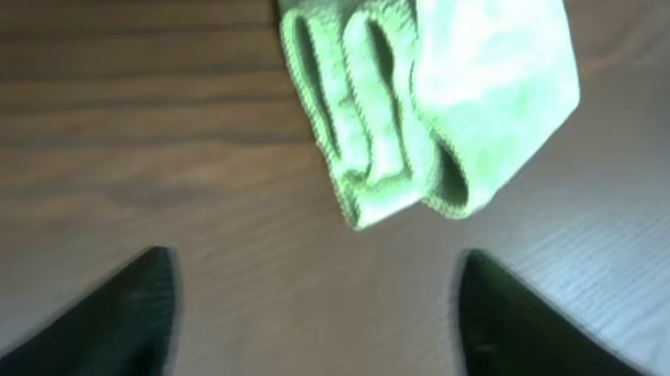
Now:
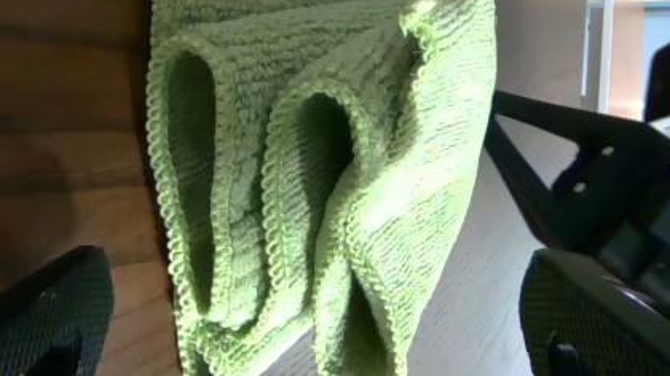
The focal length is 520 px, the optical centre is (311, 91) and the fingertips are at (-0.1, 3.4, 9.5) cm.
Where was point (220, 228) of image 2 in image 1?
[331, 105]
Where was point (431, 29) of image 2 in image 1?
out of view
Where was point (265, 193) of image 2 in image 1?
[352, 83]
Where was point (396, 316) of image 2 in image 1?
[478, 164]
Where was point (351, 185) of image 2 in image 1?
[395, 67]
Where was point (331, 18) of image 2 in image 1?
out of view
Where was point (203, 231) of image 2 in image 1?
[326, 112]
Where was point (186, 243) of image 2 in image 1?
[323, 125]
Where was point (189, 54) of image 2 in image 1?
[298, 18]
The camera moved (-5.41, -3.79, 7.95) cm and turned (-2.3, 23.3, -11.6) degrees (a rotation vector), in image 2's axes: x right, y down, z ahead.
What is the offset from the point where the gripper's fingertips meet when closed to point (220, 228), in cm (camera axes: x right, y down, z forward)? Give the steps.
Same point in image 1: (331, 105)
Lens distortion: small
Without the rotation = (331, 105) rotated by (2.3, -23.3, 11.6) degrees = (111, 66)
Disparity in y = 66 − 228 = -162 px
Pixels from centre = 66 − 91 = -25 px
Depth = (focal length × move down − pixels from centre × move ahead) / disparity = (520 × (-3.79) − (-25) × 7.95) / (-162) = (-1970.8 − (-198.75)) / (-162) = -1772.05 / (-162) = 10.9 cm
Right of the camera = (x − centre x) × depth / focal length = (220 − 311) × 10.9 / 520 = -1.9 cm
Down from the camera = (y − centre y) × depth / focal length = (228 − 91) × 10.9 / 520 = 2.9 cm
Offset = (right, down, depth) − fingertips = (-1.9, 2.9, 10.9) − (-0.1, 3.4, 9.5) = (-1.8, -0.5, 1.4) cm
Between the fingers? maybe
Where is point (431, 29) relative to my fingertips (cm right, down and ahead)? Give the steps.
Same point in image 1: out of view, so can't triangulate
Depth by eye ≈ 11.2 cm
Right of the camera = (x − centre x) × depth / focal length = (431 − 311) × 11.2 / 520 = 2.6 cm
Down from the camera = (y − centre y) × depth / focal length = (29 − 91) × 11.2 / 520 = -1.3 cm
Offset = (right, down, depth) − fingertips = (2.6, -1.3, 11.2) − (-0.1, 3.4, 9.5) = (2.7, -4.7, 1.7) cm
Between the fingers? no
